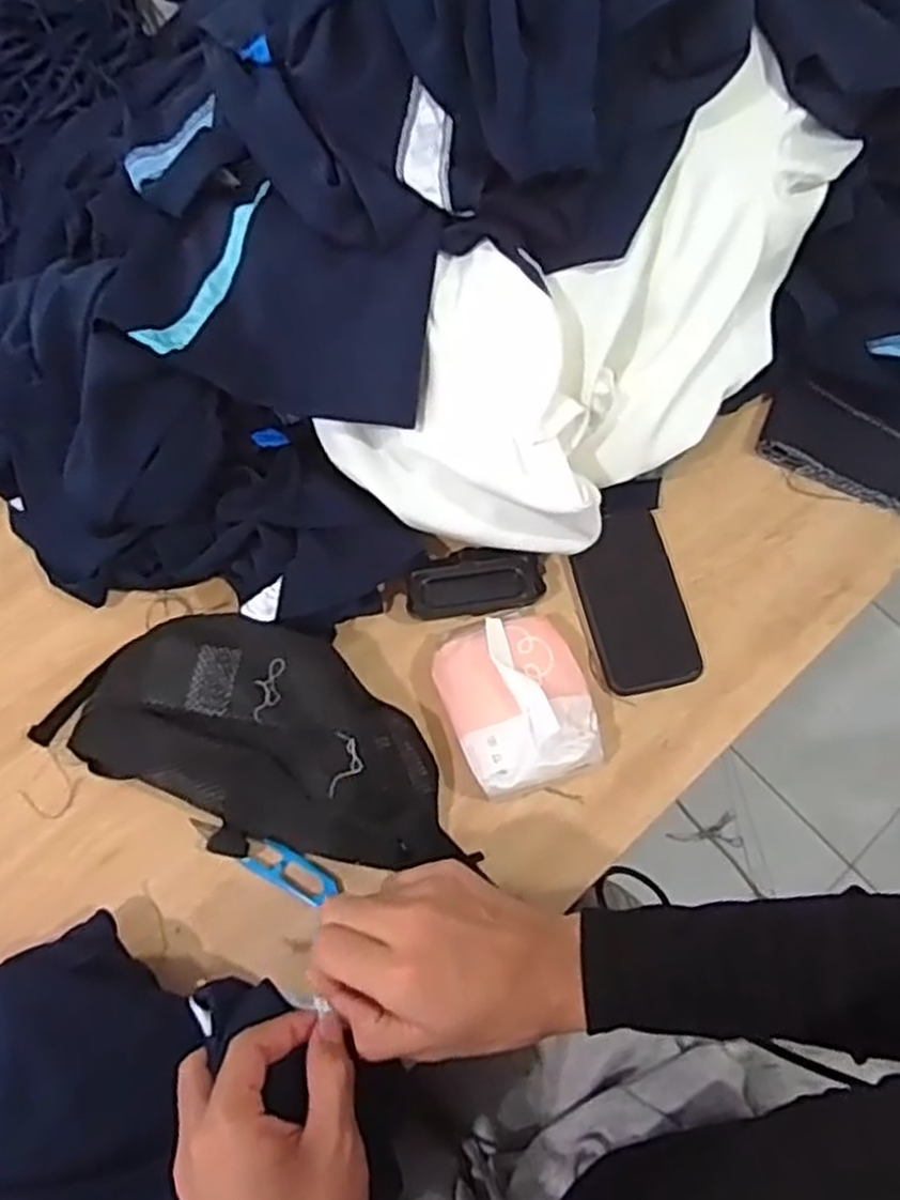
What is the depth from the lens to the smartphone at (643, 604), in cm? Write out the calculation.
Edge pixels: (606, 516), (662, 690)
Real size parallel to the image plane: about 14.6 cm
Apparent size = sqrt((662 - 606)^2 + (690 - 516)^2) = 183 px
Focal length: about 840 px
Distance from the camera = focal length * real size / apparent size = 840 * 14.6 / 183 = 67.0 cm
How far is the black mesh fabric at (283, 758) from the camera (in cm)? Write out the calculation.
Edge pixels: (123, 649), (474, 864)
Real size parallel to the image plane: about 29.8 cm
Apparent size = sqrt((474 - 123)^2 + (864 - 649)^2) = 412 px
Distance from the camera = focal length * real size / apparent size = 840 * 29.8 / 412 = 60.8 cm
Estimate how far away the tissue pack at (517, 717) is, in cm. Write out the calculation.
Edge pixels: (487, 618), (555, 781)
Real size parallel to the image plane: about 13.1 cm
Apparent size = sqrt((555 - 487)^2 + (781 - 618)^2) = 177 px
Distance from the camera = focal length * real size / apparent size = 840 * 13.1 / 177 = 62.2 cm
